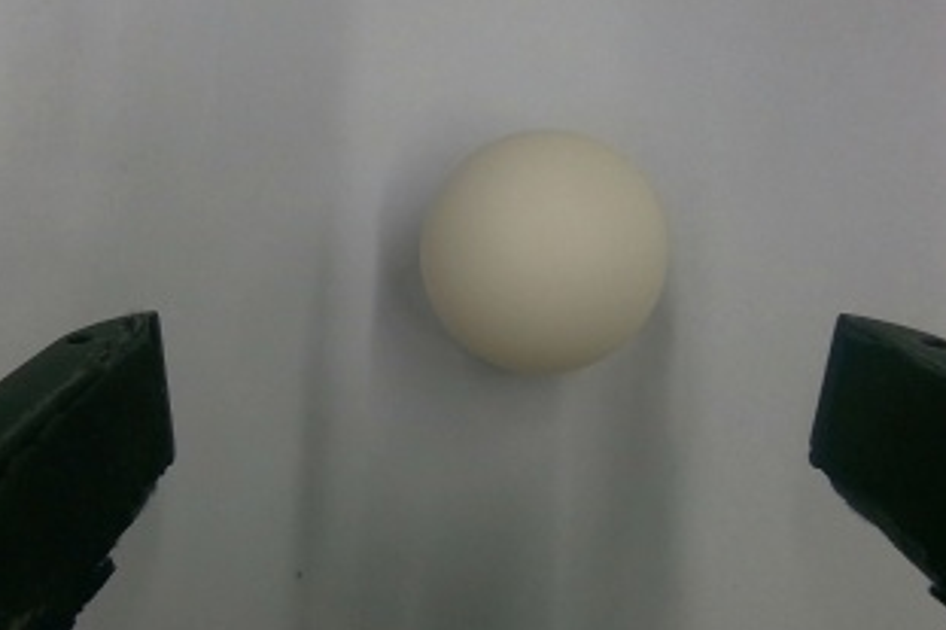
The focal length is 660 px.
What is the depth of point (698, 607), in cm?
12.8
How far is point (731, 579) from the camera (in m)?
0.128
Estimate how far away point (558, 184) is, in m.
0.099
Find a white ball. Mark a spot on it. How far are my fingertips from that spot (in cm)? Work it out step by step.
Where the fingertips would meet: at (488, 336), depth ≈ 11.4 cm
White ball: at (546, 251), depth ≈ 9.7 cm
Forward = object depth - fingertip depth = 9.7 - 11.4 = -1.7 cm
Right of the fingertips ≈ 0.7 cm
Down from the fingertips ≈ -1.4 cm
Straight-line distance = √(forward² + right² + down²) = √((-1.7)² + 0.7² + (-1.4)²) = 2.3 cm
